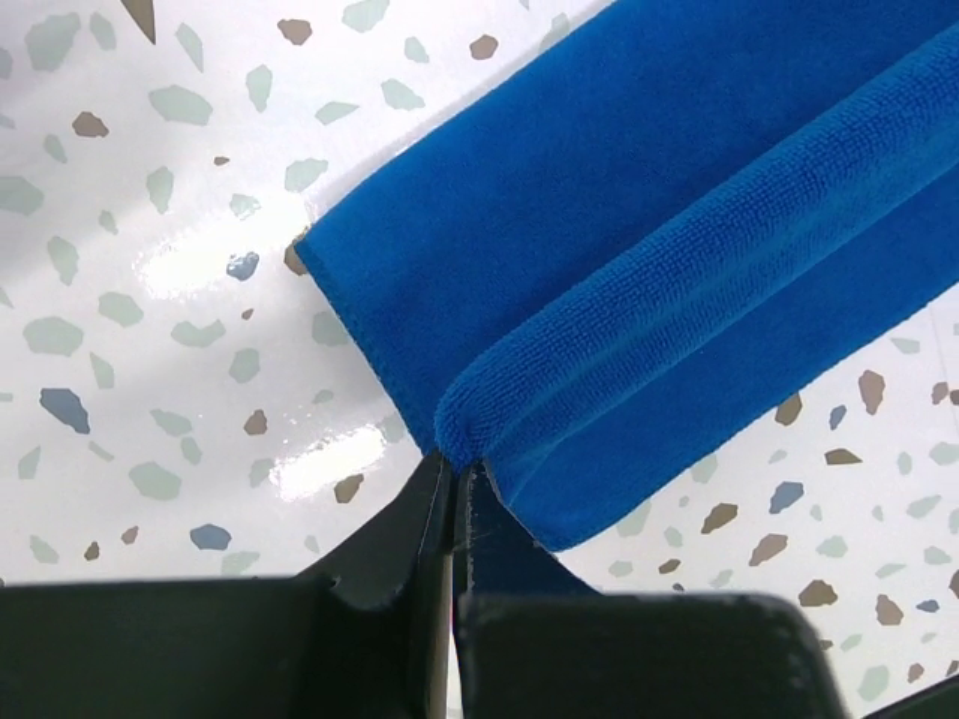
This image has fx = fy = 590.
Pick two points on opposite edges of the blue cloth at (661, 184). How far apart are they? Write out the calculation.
Physical size ≈ 16.5 cm
Edges: (562, 43), (802, 386)
Apparent size = √((802 - 562)² + (386 - 43)²) = 419 px
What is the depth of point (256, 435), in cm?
23.1
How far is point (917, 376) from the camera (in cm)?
25.7
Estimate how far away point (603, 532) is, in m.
0.257
